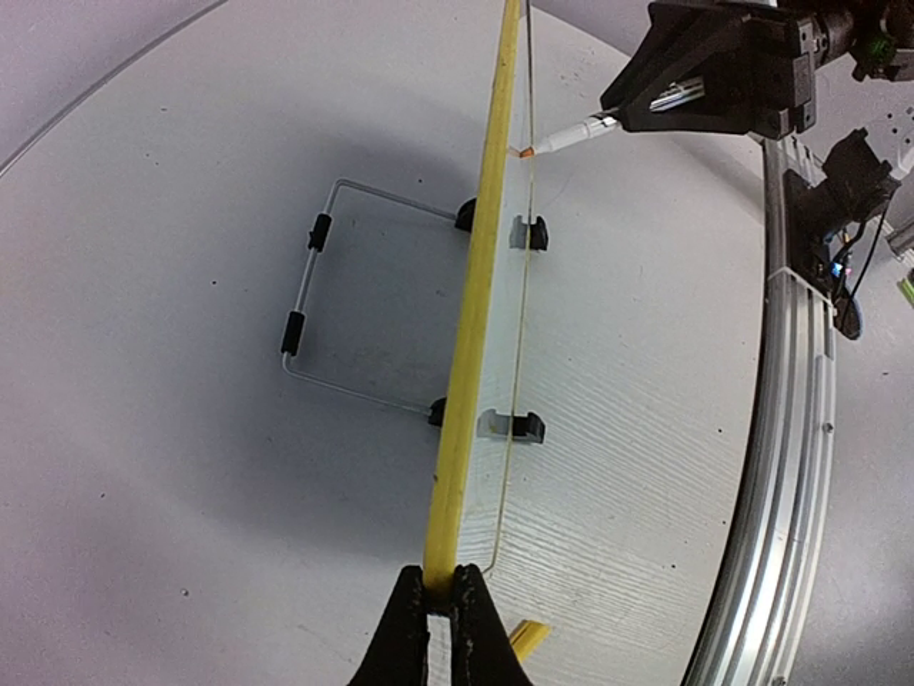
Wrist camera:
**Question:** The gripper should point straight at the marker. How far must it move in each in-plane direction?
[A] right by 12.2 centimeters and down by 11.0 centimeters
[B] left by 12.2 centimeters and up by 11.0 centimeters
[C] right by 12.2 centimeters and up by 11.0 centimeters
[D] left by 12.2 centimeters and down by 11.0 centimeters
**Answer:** C

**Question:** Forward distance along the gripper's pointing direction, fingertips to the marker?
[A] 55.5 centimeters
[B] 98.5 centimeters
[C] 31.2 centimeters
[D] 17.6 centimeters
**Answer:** D

